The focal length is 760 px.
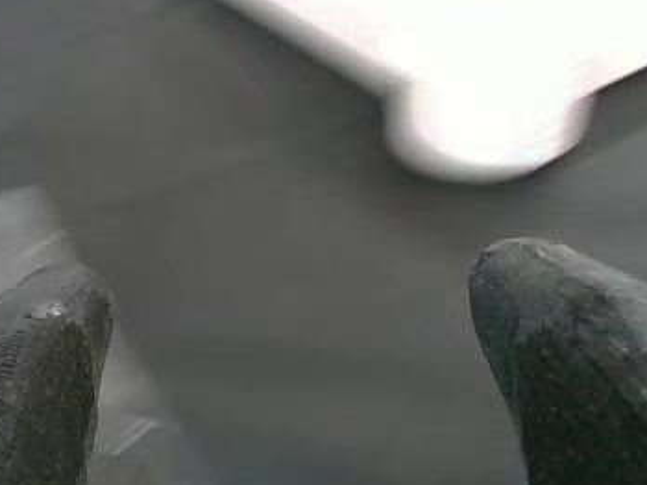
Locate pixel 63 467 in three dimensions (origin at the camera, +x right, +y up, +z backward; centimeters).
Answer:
(-2.7, -2.4, -7.8)

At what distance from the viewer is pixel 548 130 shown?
0.248 meters

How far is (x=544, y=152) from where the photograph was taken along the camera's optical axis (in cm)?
25.2

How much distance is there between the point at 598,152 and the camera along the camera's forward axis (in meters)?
0.261

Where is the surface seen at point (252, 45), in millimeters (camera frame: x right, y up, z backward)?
(-30, 84, -317)

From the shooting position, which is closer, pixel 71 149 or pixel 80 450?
pixel 80 450

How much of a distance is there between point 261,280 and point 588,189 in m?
0.109

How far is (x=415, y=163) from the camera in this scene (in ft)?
0.839

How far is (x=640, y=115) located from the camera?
275 millimetres

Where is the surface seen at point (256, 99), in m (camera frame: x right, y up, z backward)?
(-0.026, 0.055, -0.286)

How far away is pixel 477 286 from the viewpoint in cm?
9.9

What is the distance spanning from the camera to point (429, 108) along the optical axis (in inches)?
9.95

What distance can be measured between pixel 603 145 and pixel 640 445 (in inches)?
8.31

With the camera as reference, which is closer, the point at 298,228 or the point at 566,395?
the point at 566,395

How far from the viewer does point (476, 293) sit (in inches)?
3.92

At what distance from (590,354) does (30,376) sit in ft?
0.179

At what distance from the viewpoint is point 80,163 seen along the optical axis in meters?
0.258

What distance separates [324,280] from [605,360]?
0.146m

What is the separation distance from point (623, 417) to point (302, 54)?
0.849 feet

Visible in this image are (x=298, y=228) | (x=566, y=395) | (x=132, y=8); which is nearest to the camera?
(x=566, y=395)

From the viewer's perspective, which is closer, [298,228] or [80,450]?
[80,450]

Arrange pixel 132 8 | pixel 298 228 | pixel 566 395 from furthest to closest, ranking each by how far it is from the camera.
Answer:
pixel 132 8
pixel 298 228
pixel 566 395

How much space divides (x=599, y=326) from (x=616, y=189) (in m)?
0.186
